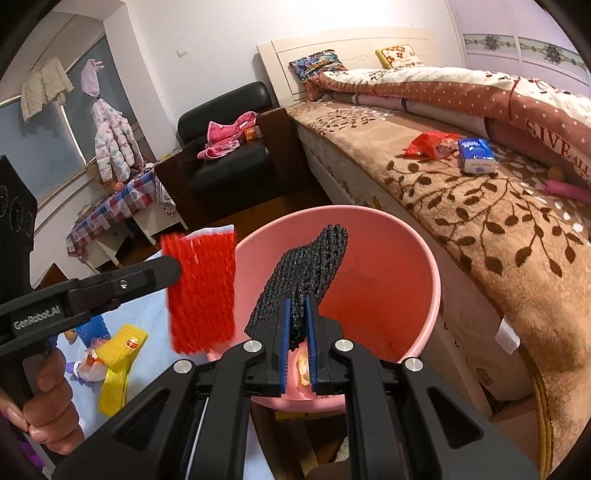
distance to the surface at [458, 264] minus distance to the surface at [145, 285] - 114 millimetres
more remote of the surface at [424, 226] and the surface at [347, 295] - the surface at [347, 295]
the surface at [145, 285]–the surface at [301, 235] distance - 205 millimetres
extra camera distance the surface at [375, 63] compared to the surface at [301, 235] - 1125 millimetres
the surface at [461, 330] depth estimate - 251 millimetres
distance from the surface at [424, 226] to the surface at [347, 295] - 153 millimetres
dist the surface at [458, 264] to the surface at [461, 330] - 119 millimetres
